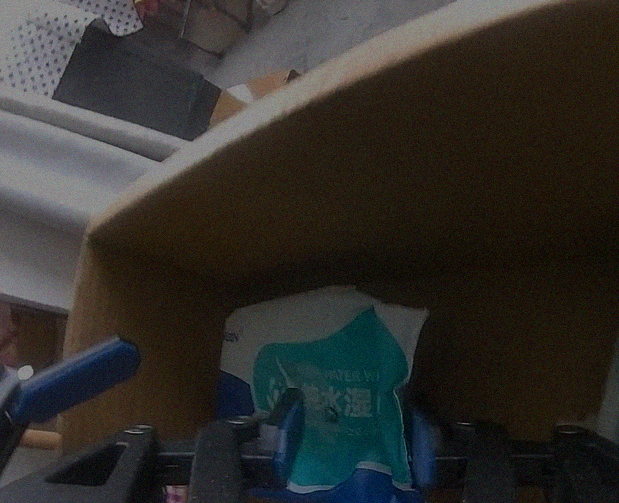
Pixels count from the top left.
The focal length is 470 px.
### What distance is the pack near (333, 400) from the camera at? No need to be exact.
Roughly 6 inches

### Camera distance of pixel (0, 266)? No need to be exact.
Roughly 35 inches

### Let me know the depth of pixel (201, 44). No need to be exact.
Roughly 64 inches

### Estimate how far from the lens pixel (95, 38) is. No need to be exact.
Roughly 44 inches

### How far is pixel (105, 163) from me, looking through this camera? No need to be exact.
Roughly 38 inches

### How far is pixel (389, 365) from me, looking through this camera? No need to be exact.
Roughly 6 inches

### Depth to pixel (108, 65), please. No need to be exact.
Roughly 45 inches

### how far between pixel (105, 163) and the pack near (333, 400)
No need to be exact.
Roughly 38 inches

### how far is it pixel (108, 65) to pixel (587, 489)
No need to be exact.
Roughly 54 inches

